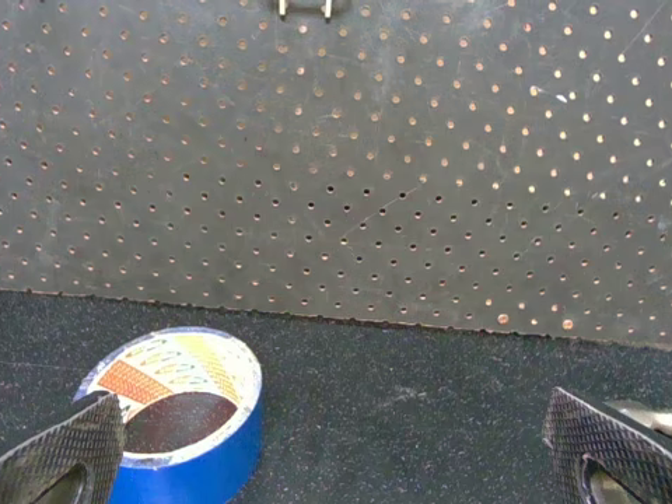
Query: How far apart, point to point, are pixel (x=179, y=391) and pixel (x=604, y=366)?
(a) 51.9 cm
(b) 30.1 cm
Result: (b)
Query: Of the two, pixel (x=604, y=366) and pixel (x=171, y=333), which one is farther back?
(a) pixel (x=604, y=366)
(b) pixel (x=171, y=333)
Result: (a)
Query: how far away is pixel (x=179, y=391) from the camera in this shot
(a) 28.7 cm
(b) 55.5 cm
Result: (a)
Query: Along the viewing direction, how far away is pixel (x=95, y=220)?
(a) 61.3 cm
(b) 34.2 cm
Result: (b)
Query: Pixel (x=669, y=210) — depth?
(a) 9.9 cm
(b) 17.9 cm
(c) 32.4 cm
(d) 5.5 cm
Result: (c)
